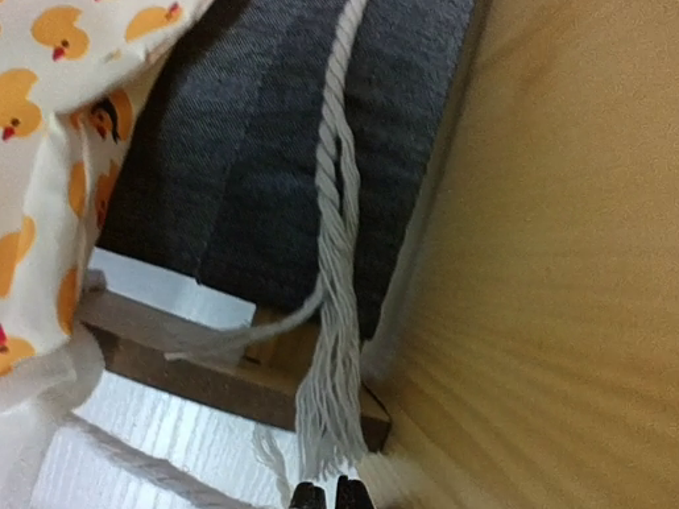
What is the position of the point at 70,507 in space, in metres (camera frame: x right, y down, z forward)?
(-0.133, 0.124, 0.172)

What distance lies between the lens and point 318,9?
129mm

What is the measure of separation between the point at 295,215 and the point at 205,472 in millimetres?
133

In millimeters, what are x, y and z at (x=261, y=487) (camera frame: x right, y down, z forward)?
(-36, 108, 190)

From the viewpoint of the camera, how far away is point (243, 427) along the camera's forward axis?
0.618 feet

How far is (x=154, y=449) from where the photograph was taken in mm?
181

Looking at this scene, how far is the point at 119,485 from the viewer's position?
177 mm

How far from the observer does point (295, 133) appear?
0.129 metres

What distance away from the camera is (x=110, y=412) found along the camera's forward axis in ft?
0.584

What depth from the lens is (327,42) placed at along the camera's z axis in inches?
5.13

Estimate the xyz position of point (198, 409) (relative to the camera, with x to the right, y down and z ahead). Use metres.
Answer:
(-0.062, 0.068, 0.185)

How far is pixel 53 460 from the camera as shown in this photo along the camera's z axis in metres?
0.172

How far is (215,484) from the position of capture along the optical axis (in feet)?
0.609
